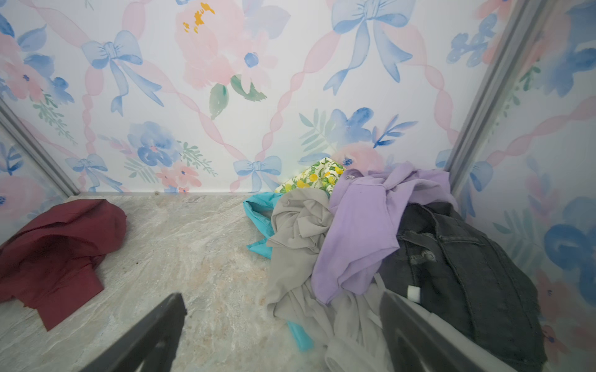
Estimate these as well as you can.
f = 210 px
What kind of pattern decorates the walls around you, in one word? Floral
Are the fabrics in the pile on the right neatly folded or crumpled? The fabrics in that pile are crumpled.
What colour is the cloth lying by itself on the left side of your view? The cloth on the left is dark red.
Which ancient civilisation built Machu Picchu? Machu Picchu was built by the Inca civilisation.
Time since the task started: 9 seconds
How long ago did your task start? The task started 9 seconds ago.
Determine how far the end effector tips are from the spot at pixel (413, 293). 28.0 cm.
